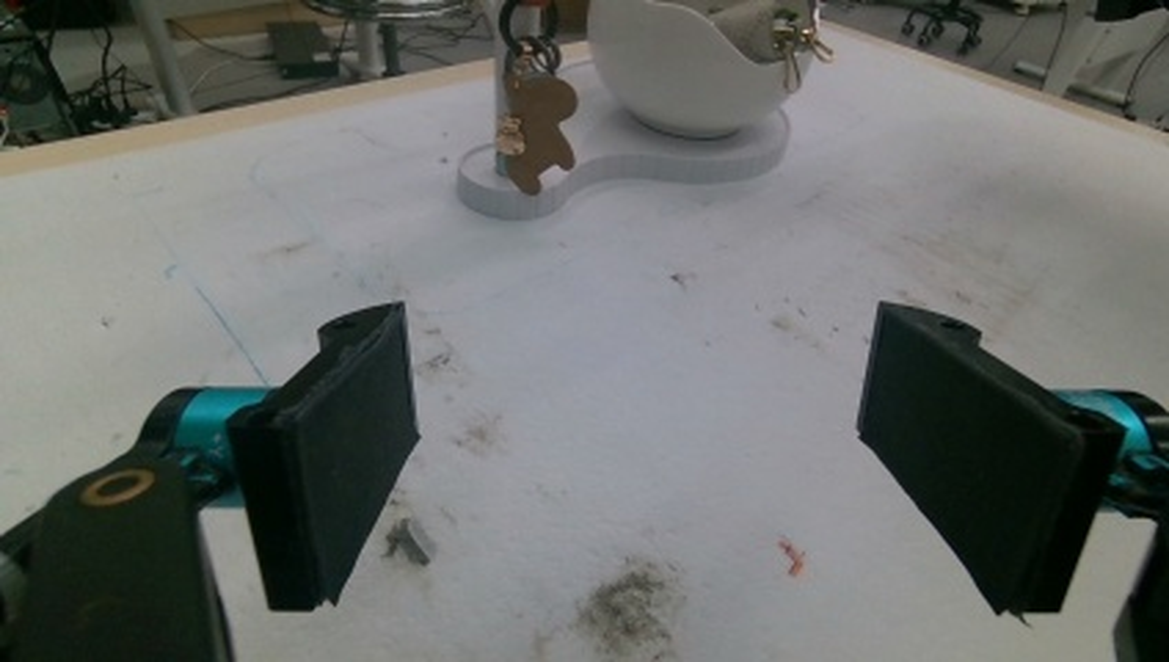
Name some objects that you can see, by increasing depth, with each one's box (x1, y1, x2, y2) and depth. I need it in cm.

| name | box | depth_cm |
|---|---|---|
| brown bear keychain | [496, 0, 579, 196] | 27.7 |
| white bowl | [587, 0, 789, 138] | 32.0 |

